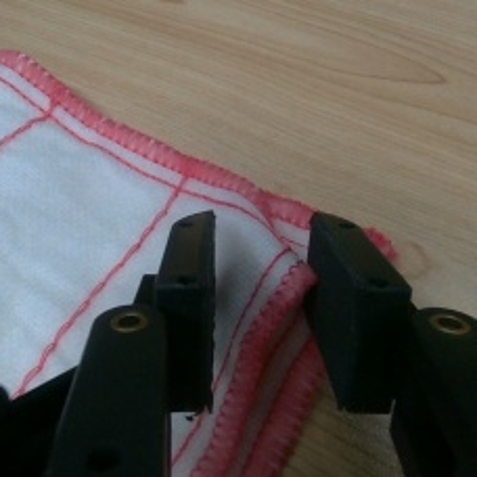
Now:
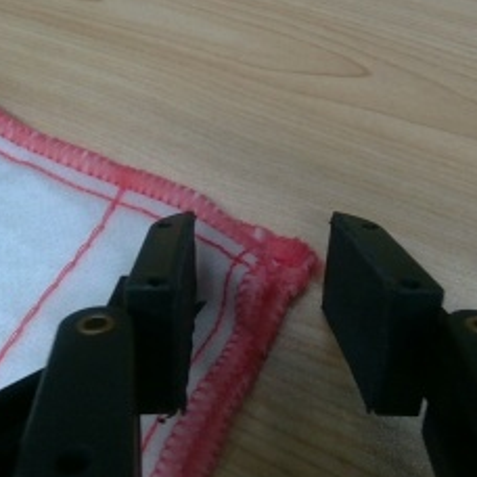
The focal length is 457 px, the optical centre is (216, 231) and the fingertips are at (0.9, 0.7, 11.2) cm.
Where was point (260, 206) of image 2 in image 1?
[337, 200]
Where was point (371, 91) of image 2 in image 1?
[448, 97]
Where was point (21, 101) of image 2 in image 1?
[106, 91]
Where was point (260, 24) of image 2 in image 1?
[337, 30]
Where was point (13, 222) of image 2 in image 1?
[83, 199]
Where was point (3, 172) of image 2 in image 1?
[74, 151]
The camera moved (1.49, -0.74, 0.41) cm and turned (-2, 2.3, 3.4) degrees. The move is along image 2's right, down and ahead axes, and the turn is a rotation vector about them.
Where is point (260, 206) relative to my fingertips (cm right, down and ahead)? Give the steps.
Match in image 1: (337, 200)
Lens distortion: small
Corrected for the turn = (337, 200) rotated by (2, -2.3, -3.4) degrees = (315, 178)
Shift in x = 315 − 260 = 55 px
Pixels from centre = 315 − 216 = 99 px
Depth = (focal length × move right − pixels from centre × move ahead) ÷ shift = (457 × 1.49 − 99 × 0.41) ÷ 55 = (680.93 − 40.59) ÷ 55 = 640.34 ÷ 55 = 11.6 cm
Right of the camera = (x − centre x) × depth ÷ focal length = (260 − 216) × 11.6 ÷ 457 = 1.1 cm
Down from the camera = (y − centre y) × depth ÷ focal length = (206 − 231) × 11.6 ÷ 457 = -0.6 cm
Offset = (right, down, depth) − fingertips = (1.1, -0.6, 11.6) − (0.9, 0.7, 11.2) = (0.2, -1.3, 0.4) cm
Between the fingers? maybe
